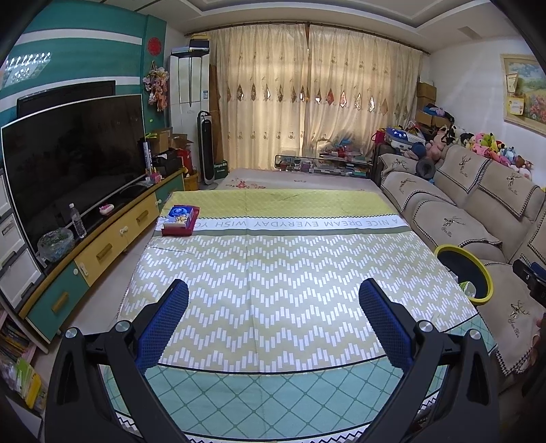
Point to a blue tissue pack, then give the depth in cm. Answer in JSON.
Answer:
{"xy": [178, 219], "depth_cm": 41.5}

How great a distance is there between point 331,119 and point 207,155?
172.9cm

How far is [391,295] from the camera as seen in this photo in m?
0.28

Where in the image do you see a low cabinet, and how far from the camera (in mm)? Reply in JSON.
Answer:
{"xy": [112, 245], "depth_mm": 1226}

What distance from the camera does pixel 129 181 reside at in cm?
162.0

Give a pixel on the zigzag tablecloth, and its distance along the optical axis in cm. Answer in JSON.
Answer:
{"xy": [273, 273], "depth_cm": 33.6}

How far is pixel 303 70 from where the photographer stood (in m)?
2.20

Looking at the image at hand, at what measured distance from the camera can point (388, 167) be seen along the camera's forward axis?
1944 millimetres

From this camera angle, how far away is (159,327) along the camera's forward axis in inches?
2.89

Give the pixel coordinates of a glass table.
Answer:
(321, 163)

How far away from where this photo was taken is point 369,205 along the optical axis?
1.714 feet

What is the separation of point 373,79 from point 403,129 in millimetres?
803

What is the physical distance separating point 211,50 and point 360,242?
3183 mm

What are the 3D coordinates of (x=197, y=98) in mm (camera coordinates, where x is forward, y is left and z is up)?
(2134, 920, 1582)

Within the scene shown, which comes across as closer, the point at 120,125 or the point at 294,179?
the point at 120,125

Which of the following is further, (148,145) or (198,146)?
(198,146)

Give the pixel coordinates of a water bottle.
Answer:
[77,221]

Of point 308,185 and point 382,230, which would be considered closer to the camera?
point 382,230

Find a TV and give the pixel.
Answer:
(68,160)

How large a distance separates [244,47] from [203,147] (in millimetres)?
1570

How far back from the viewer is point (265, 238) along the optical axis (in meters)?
0.42

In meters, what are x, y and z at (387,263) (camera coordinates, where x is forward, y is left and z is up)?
(0.346, -0.218, -0.072)

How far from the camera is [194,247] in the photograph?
389 millimetres
